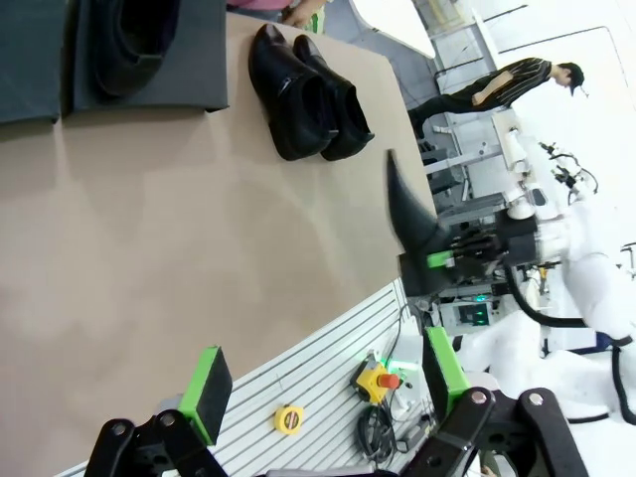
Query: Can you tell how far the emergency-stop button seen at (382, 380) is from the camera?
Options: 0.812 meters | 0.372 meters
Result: 0.812 meters
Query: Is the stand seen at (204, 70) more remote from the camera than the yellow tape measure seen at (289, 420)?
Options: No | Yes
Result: No
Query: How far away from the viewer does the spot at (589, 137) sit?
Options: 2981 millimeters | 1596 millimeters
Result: 2981 millimeters
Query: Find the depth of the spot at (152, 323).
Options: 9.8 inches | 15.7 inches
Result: 15.7 inches
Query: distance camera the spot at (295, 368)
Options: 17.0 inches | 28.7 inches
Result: 28.7 inches
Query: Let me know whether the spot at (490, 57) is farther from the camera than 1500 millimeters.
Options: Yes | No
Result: Yes
